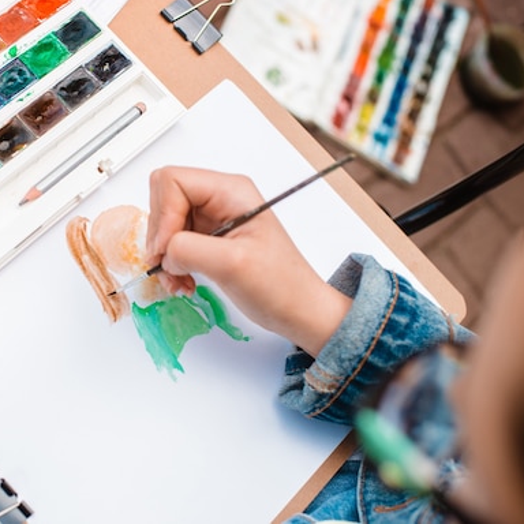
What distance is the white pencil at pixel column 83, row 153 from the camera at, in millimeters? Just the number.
549
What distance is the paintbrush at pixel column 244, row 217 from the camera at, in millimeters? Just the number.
524
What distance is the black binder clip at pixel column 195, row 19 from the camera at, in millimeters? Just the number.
586
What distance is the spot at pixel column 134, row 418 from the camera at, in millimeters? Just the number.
545
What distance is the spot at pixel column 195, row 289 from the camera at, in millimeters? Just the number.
565
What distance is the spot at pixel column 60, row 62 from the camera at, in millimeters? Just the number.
548
